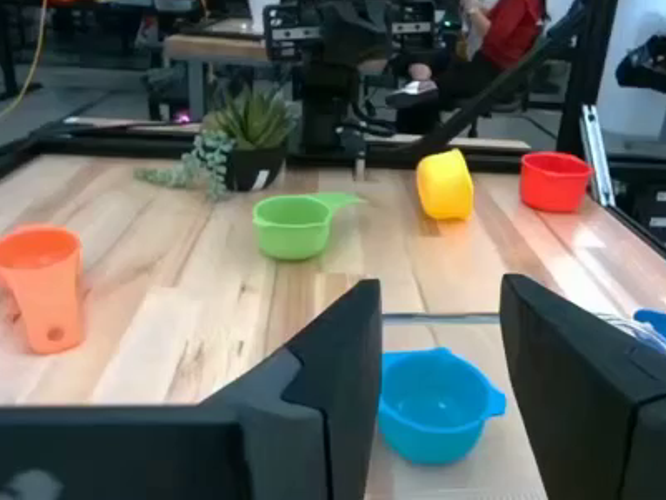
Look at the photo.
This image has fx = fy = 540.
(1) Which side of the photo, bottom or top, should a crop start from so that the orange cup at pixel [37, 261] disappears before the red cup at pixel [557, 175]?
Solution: Bottom
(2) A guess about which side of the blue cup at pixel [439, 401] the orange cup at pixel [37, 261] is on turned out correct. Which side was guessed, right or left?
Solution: Left
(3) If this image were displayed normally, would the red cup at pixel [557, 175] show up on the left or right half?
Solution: Right
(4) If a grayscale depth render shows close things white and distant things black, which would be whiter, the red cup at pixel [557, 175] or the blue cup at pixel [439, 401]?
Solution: The blue cup
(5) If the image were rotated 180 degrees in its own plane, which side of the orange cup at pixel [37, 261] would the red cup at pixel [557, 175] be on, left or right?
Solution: Left
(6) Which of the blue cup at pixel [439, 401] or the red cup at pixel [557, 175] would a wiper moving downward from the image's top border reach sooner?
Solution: The red cup
